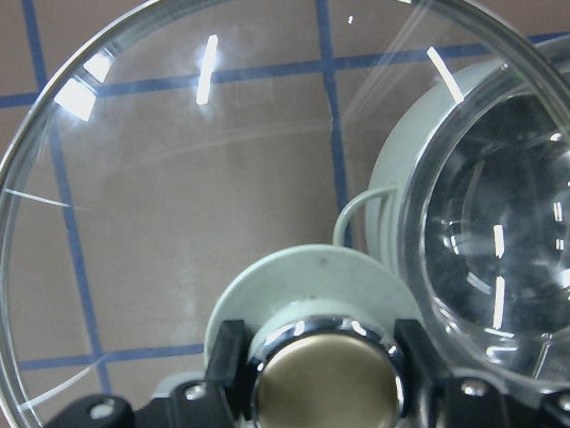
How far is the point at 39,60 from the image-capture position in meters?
0.415

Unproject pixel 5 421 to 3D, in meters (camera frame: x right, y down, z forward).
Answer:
(-0.266, 0.198, 0.467)

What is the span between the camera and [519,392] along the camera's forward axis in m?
0.319

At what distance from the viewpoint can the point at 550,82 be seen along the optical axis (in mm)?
176

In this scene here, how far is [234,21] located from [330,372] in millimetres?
342

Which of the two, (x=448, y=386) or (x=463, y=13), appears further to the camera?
(x=463, y=13)

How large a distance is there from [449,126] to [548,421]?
0.676 ft

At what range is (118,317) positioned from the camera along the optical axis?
1.465 ft

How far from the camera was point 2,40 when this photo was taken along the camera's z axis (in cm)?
41.4

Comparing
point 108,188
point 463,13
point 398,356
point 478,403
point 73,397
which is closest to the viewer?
point 478,403

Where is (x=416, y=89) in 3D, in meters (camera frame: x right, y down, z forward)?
(0.107, -0.101, 0.408)

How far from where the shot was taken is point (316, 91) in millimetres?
411

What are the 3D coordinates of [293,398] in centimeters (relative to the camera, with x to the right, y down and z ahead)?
(0.2, 4.8, 12.7)

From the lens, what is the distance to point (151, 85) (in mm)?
415

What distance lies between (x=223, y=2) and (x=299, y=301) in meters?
0.104

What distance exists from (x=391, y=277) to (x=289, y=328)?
0.131 ft

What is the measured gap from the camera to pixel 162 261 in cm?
43.7

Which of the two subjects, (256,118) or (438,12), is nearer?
(438,12)

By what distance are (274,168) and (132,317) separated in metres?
0.186

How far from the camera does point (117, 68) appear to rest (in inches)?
16.21

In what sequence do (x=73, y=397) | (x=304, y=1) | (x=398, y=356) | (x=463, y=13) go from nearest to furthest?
(x=398, y=356), (x=463, y=13), (x=304, y=1), (x=73, y=397)

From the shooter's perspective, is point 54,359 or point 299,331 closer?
point 299,331

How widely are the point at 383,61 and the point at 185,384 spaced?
0.350 metres
